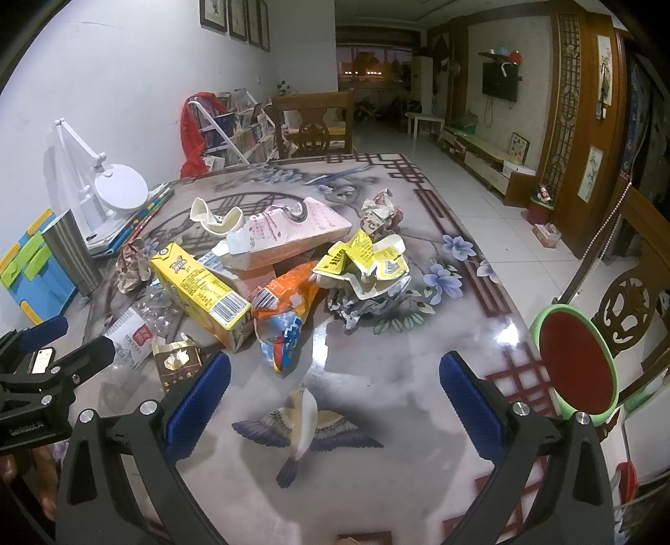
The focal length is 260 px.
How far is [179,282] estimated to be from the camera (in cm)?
22.3

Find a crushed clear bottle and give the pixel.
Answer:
[134, 327]

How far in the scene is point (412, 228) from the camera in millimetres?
408

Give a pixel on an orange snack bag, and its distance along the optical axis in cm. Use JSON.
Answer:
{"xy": [285, 310], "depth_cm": 21.9}

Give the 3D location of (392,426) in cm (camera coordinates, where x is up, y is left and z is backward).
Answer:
(-12.4, -5.0, -19.4)

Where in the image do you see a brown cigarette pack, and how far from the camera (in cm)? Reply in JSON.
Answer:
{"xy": [176, 359], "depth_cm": 21.5}

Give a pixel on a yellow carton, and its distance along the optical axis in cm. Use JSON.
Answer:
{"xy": [201, 289], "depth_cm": 22.4}

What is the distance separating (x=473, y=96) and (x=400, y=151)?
4.871ft

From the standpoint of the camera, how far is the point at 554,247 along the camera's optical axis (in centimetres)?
156.3

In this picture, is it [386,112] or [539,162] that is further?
[386,112]

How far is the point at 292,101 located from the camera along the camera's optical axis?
1.014 metres

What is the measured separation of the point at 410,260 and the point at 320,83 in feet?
12.308

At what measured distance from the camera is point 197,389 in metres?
0.077

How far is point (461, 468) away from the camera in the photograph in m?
0.156

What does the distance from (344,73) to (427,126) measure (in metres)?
2.010

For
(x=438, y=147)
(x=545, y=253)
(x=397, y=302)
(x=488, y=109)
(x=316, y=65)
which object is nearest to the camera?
(x=397, y=302)

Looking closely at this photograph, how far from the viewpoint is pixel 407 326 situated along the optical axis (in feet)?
0.887

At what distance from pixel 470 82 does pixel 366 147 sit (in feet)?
6.454

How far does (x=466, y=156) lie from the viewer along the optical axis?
262.7 cm

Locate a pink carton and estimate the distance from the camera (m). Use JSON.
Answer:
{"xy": [293, 235], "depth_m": 0.262}

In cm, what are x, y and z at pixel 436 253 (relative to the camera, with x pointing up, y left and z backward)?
(4.3, -14.9, -35.9)

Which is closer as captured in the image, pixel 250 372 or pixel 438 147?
pixel 250 372
